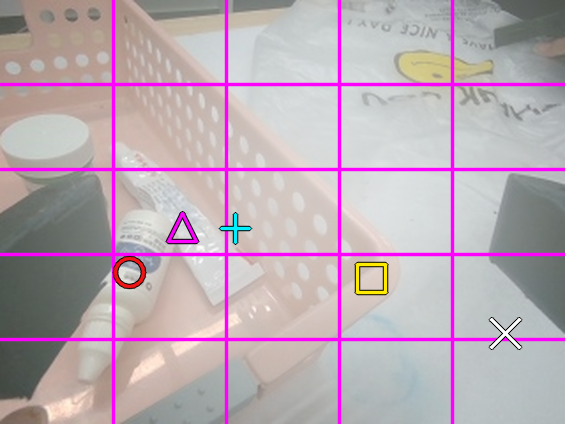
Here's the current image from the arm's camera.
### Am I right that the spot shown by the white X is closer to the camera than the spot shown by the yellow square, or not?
no

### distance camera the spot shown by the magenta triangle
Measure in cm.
21.4 cm

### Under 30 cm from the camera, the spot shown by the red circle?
yes

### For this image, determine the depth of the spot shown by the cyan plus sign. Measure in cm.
22.2 cm

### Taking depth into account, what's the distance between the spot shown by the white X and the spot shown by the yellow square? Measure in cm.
14.1 cm

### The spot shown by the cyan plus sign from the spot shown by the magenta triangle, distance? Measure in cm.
3.0 cm

